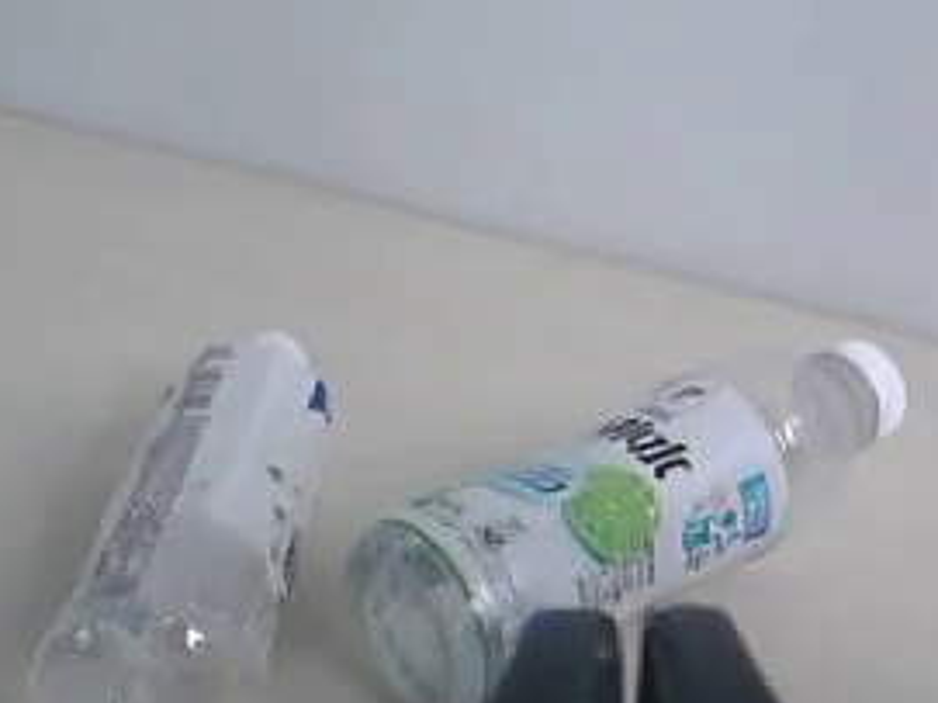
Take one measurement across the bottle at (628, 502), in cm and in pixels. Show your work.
True size ~ 5.8 cm
Edges: (591, 436), (678, 590)
Apparent size = sqrt((678 - 591)**2 + (590 - 436)**2) = 177 px
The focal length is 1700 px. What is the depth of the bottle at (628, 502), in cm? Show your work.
Distance = focal length * true size / apparent size = 1700 * 5.8 / 177 = 55.7 cm
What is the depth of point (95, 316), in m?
0.777
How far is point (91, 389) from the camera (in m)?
0.719
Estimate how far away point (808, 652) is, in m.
0.577
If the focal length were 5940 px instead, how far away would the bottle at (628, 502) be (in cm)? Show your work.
Distance = focal length * true size / apparent size = 5940 * 5.8 / 177 = 194.6 cm
